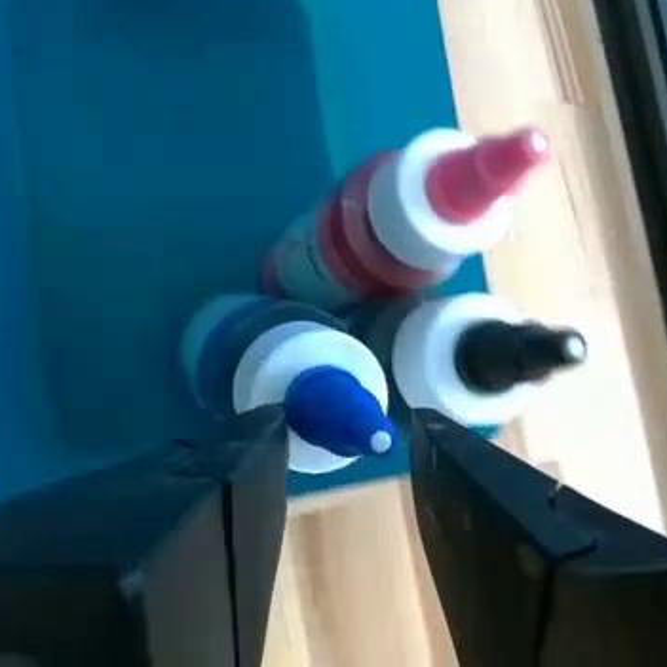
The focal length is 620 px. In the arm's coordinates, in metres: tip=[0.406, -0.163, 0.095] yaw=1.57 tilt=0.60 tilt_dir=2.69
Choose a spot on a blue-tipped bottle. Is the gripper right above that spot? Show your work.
Blue-tipped bottle: pixel (304, 381)
Spot straight below the gripper: (356, 432)
Offset right in the picture: about -0.010 m
Offset up in the picture: about 0.009 m
Picture right, in the arm's axes = (cos(yaw), sin(yaw)) = (cos(1.57), sin(1.57)) = (0.001, 1.000)
Picture up, in the arm's axes = (-sin(yaw), cos(yaw)) = (-1.000, 0.001)
Move = offset right * picture right + offset up * picture up = -0.010 * (0.001, 1.000) + 0.009 * (-1.000, 0.001) = (-0.009, -0.010) m
Target = tip + move = (0.406, -0.163) + (-0.009, -0.010) = (0.397, -0.173) m
Length of the move = sqrt((-0.009)^2 + (-0.010)^2) = 0.013 m
Lined up (within 0.02 m)? 0.013 < 0.02, so yes
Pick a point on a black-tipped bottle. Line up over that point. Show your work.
Black-tipped bottle: pixel (476, 360)
Spot straight below the gripper: (356, 432)
Offset right in the picture: about 0.024 m
Offset up in the picture: about 0.014 m
Picture right, in the arm's axes = (cos(yaw), sin(yaw)) = (cos(1.57), sin(1.57)) = (0.001, 1.000)
Picture up, in the arm's axes = (-sin(yaw), cos(yaw)) = (-1.000, 0.001)
Move = offset right * picture right + offset up * picture up = 0.024 * (0.001, 1.000) + 0.014 * (-1.000, 0.001) = (-0.014, 0.024) m
Target = tip + move = (0.406, -0.163) + (-0.014, 0.024) = (0.392, -0.139) m
Length of the move = sqrt((-0.014)^2 + 0.024^2) = 0.028 m
Lined up before the move (within 0.02 m)? 0.028 >= 0.02, so no
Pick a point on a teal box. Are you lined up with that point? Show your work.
Teal box: pixel (114, 209)
Spot straight below the gripper: (356, 432)
Offset right in the picture: about -0.044 m
Offset up in the picture: about 0.072 m
Picture right, in the arm's axes = (cos(yaw), sin(yaw)) = (cos(1.57), sin(1.57)) = (0.001, 1.000)
Picture up, in the arm's axes = (-sin(yaw), cos(yaw)) = (-1.000, 0.001)
Move = offset right * picture right + offset up * picture up = -0.044 * (0.001, 1.000) + 0.072 * (-1.000, 0.001) = (-0.072, -0.044) m
Target = tip + move = (0.406, -0.163) + (-0.072, -0.044) = (0.334, -0.207) m
Length of the move = sqrt((-0.072)^2 + (-0.044)^2) = 0.084 m
Lined up (within 0.02 m)? 0.084 >= 0.02, so no
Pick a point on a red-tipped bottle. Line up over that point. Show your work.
Red-tipped bottle: pixel (409, 223)
Spot straight below the gripper: (356, 432)
Offset right in the picture: about 0.014 m
Offset up in the picture: about 0.042 m
Picture right, in the arm's axes = (cos(yaw), sin(yaw)) = (cos(1.57), sin(1.57)) = (0.001, 1.000)
Picture up, in the arm's axes = (-sin(yaw), cos(yaw)) = (-1.000, 0.001)
Move = offset right * picture right + offset up * picture up = 0.014 * (0.001, 1.000) + 0.042 * (-1.000, 0.001) = (-0.042, 0.014) m
Target = tip + move = (0.406, -0.163) + (-0.042, 0.014) = (0.364, -0.149) m
Length of the move = sqrt((-0.042)^2 + 0.014^2) = 0.044 m
Lined up before the move (within 0.02 m)? 0.044 >= 0.02, so no
